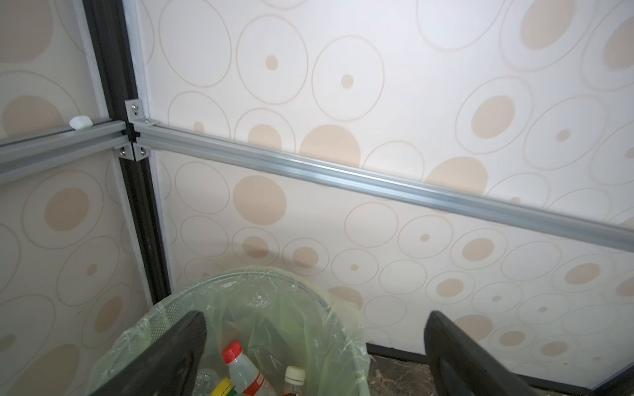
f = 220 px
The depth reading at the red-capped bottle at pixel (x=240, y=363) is 14.4 inches.
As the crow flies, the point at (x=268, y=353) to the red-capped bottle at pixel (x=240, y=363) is 1.8 inches.
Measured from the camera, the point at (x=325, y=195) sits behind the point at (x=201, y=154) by 2.3 inches.
